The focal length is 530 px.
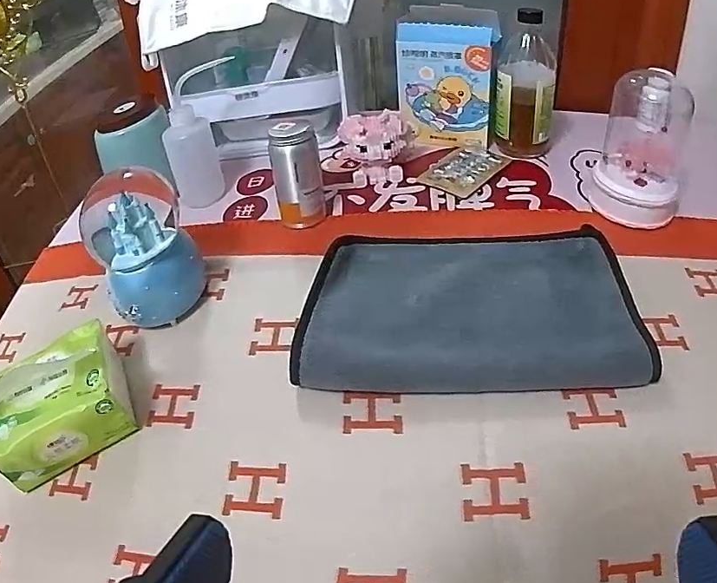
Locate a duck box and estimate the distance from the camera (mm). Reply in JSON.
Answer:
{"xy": [447, 81], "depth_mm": 637}

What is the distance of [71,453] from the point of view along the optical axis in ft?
1.257

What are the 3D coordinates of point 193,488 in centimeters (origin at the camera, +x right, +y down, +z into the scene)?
(-12.9, 14.3, 37.2)

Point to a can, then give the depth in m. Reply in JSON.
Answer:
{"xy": [297, 172], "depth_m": 0.548}

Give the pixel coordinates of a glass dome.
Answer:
(642, 151)

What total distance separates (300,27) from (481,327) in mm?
435

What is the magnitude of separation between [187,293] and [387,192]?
0.263 meters

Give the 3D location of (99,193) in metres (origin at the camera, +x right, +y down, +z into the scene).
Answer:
(-0.235, -0.093, 0.437)

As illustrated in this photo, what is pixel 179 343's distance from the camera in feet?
1.591

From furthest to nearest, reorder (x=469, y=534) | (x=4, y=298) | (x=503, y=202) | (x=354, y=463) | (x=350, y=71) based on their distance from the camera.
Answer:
1. (x=4, y=298)
2. (x=350, y=71)
3. (x=503, y=202)
4. (x=354, y=463)
5. (x=469, y=534)

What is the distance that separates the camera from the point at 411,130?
2.094 ft

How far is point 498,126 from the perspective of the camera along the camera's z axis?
65.1 cm

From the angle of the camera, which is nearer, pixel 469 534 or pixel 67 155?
pixel 469 534

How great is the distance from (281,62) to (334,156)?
14.9cm

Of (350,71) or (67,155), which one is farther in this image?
(67,155)

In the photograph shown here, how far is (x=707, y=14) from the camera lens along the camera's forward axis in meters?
0.623

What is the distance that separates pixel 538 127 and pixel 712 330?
0.338m

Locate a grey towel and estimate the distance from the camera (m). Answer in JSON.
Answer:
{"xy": [473, 316], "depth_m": 0.446}

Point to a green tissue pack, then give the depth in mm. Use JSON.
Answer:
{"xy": [58, 407], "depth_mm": 371}

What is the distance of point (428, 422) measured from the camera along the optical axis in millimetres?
388

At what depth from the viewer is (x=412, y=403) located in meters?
0.402

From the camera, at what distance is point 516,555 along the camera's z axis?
11.94 inches

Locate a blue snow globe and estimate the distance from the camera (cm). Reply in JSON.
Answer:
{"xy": [145, 254], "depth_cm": 46.7}
